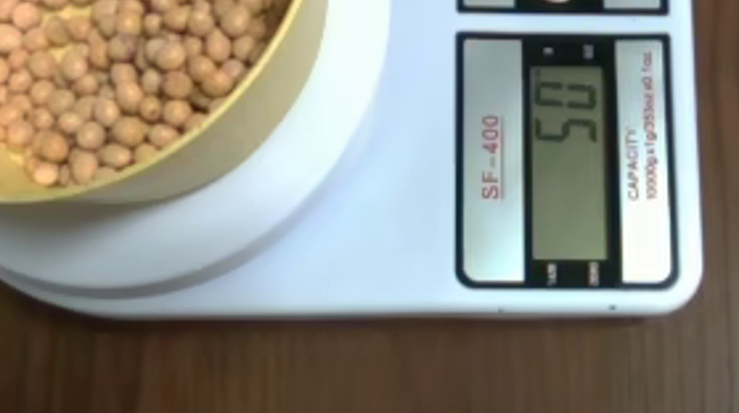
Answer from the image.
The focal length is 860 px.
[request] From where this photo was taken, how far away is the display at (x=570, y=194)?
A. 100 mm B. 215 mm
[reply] B
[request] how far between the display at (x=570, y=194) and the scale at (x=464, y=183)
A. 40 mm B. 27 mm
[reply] B
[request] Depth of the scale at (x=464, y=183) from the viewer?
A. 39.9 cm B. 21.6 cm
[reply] B
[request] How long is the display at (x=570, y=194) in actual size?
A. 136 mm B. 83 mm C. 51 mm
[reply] C
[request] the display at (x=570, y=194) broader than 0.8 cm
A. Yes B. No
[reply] A
